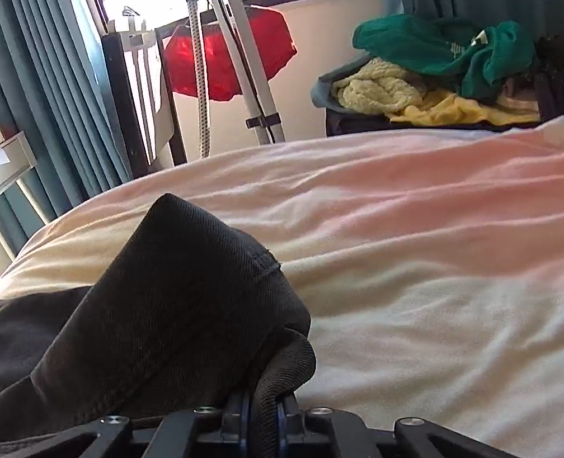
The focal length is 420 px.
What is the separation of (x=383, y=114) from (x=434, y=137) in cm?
85.7

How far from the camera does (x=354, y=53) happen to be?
1544mm

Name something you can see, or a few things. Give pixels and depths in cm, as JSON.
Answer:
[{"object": "red bag", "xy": [218, 69], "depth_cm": 108.6}]

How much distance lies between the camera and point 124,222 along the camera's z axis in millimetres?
391

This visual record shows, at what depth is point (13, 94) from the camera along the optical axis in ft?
4.841

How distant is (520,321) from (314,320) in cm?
13.0

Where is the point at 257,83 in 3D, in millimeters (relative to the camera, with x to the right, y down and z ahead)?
(-56, -362, 989)

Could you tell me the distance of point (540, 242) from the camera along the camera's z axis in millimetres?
268

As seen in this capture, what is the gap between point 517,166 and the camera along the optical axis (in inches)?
13.66

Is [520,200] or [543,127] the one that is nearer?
[520,200]

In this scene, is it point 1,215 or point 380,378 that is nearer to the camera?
point 380,378

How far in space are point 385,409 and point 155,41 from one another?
109.6 cm

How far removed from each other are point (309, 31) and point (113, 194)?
1363 mm

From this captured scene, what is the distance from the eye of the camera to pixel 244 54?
99.0cm

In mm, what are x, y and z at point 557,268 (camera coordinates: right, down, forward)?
(195, 20, 248)

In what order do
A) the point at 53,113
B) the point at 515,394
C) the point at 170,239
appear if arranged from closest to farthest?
1. the point at 170,239
2. the point at 515,394
3. the point at 53,113

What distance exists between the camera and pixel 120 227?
1.261 feet

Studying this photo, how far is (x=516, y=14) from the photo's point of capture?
51.01 inches
